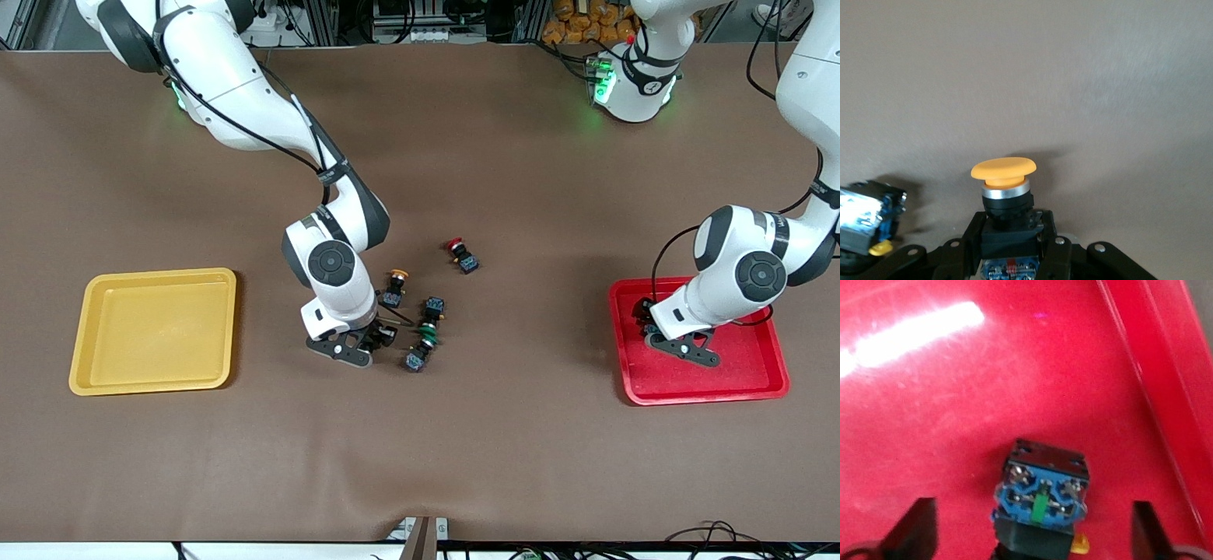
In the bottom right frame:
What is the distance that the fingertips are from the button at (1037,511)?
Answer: 0.7 inches.
